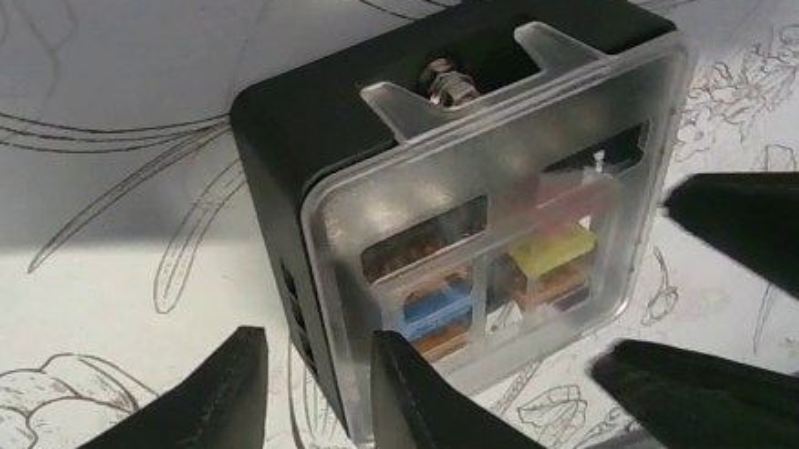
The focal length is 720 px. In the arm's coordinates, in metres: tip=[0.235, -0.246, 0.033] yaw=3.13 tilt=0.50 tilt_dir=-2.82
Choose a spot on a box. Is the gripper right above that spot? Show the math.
Box: pixel (456, 172)
Spot straight below the gripper: (239, 260)
Offset right in the picture ≈ 0.030 m
Offset up in the picture ≈ 0.038 m
Picture right, in the arm's axes = (cos(yaw), sin(yaw)) = (cos(3.13), sin(3.13)) = (-1.000, 0.012)
Picture up, in the arm's axes = (-sin(yaw), cos(yaw)) = (-0.012, -1.000)
Move = offset right * picture right + offset up * picture up = 0.030 * (-1.000, 0.012) + 0.038 * (-0.012, -1.000) = (-0.030, -0.038) m
New position = tip + move = (0.235, -0.246) + (-0.030, -0.038) = (0.205, -0.284) m
Distance to move = sqrt((-0.030)^2 + (-0.038)^2) = 0.048 m
Lined up (within 0.02 m)? 0.048 >= 0.02, so no
